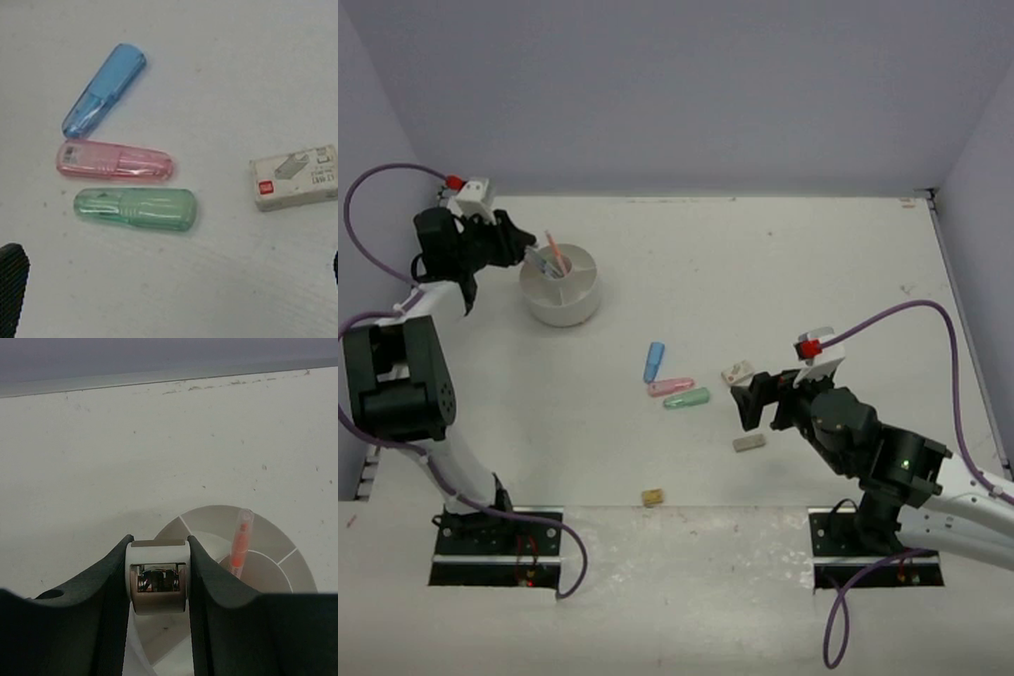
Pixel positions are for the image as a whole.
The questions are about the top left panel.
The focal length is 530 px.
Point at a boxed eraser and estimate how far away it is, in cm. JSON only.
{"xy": [295, 178], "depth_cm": 32.5}
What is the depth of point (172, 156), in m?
0.370
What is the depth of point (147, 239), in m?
0.351
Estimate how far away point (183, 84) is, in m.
0.391
